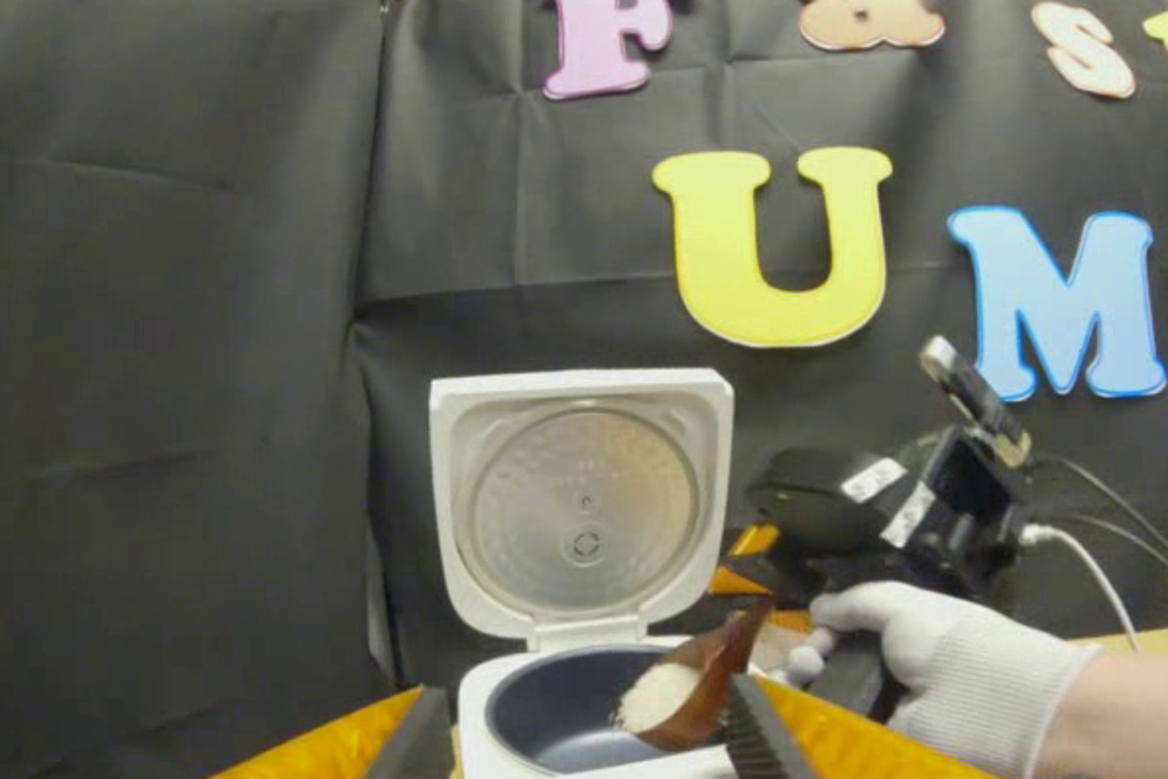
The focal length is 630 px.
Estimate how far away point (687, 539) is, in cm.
55.6
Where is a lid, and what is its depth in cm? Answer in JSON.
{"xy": [575, 451], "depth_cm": 50.5}
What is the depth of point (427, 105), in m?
1.009
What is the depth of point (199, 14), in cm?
65.0
